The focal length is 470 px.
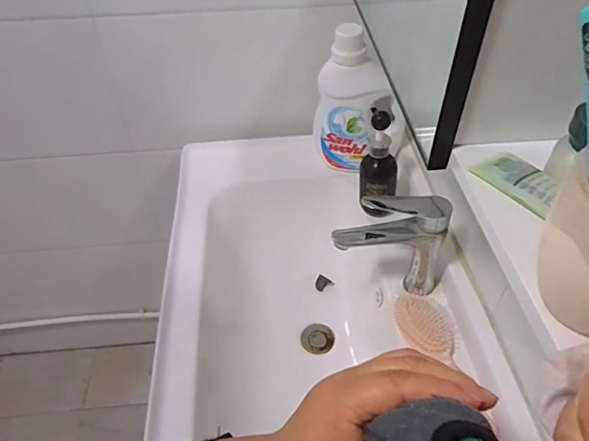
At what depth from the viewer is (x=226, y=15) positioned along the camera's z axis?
0.826 meters

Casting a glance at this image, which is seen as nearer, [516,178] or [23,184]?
[516,178]

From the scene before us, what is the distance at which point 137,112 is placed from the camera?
0.943 meters

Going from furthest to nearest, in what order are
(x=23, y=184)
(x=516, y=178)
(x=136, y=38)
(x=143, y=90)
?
(x=23, y=184) > (x=143, y=90) > (x=136, y=38) > (x=516, y=178)

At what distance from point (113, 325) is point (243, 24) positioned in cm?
93.6

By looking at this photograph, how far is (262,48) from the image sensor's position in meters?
0.903

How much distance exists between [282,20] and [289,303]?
1.708 feet

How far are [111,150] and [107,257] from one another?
35.4cm

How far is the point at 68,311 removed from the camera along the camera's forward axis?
4.343ft

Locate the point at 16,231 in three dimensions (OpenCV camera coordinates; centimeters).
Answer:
(-68.2, 2.7, 115.6)

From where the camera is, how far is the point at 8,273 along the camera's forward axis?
123.6cm

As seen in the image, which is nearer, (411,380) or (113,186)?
(411,380)

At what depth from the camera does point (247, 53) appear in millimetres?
905

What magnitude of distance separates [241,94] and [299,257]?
0.355m

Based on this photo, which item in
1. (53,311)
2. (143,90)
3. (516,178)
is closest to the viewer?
(516,178)

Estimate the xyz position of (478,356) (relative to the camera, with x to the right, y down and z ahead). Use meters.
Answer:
(0.249, 0.185, 0.641)

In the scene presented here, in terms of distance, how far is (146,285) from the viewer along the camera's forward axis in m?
1.290

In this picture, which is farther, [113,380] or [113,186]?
[113,380]

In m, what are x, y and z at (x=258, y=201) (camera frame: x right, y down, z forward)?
(-0.067, -0.034, 0.879)

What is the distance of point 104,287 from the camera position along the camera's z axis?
1.292 m

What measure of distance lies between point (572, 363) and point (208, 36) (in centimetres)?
78.1

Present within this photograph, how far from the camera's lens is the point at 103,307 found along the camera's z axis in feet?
4.339

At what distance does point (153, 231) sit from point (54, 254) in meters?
0.270
